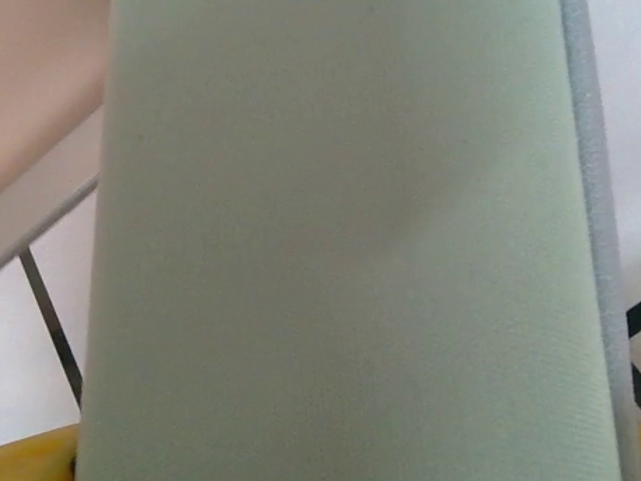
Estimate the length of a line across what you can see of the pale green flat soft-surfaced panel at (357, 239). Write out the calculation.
Real span ≈ 6.5 cm
Edge pixels: (97, 239), (616, 239)
Span in pixels = 616 - 97 = 519 px
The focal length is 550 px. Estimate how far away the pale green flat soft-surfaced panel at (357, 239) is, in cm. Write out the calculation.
Distance = focal length × real span / span in pixels = 550 × 6.5 / 519 = 6.9 cm
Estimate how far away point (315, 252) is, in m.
0.07
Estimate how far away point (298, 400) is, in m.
0.07
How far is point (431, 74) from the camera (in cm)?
7.1
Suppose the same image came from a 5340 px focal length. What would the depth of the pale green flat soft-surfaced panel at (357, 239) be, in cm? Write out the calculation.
Distance = focal length × real span / span in pixels = 5340 × 6.5 / 519 = 66.9 cm
